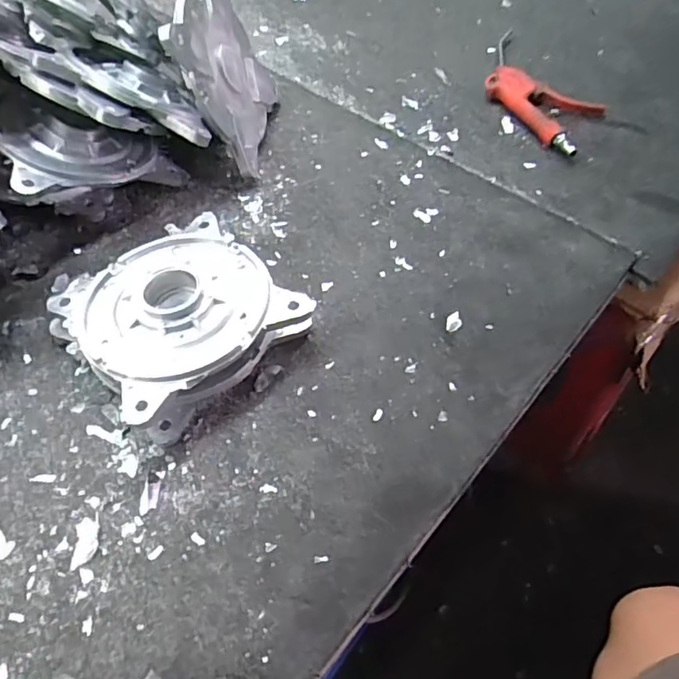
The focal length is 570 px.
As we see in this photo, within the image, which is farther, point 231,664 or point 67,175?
point 67,175

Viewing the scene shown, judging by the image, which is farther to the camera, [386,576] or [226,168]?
[226,168]

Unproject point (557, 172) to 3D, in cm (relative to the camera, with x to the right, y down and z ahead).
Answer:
(21.0, -16.0, 54.5)

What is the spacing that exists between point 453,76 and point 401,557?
52.4 cm

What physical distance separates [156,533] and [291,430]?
0.11m

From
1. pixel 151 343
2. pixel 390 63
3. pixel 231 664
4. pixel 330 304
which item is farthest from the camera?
pixel 390 63

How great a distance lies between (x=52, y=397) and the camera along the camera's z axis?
1.335 feet

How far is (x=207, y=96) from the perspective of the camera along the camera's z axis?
1.566 feet

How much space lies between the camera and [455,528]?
98.3cm

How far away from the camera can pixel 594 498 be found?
93.7 centimetres

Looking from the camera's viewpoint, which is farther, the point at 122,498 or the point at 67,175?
the point at 67,175

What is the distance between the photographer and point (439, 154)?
0.56m

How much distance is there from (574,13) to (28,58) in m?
0.62

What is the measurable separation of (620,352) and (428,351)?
0.43 m

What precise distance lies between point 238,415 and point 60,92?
0.936 ft

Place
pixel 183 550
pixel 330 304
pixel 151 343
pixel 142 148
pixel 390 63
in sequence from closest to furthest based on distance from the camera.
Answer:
pixel 183 550, pixel 151 343, pixel 330 304, pixel 142 148, pixel 390 63

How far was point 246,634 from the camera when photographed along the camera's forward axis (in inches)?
12.69

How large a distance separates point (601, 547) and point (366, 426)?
725 millimetres

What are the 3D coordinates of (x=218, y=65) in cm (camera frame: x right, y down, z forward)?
(-10.7, -24.1, 49.8)

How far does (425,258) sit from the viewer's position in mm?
486

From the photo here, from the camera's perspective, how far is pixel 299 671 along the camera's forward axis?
31.2 centimetres

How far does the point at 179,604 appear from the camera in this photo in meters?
0.33

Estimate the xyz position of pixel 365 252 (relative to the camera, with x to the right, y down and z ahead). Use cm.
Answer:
(2.2, -7.5, 49.0)
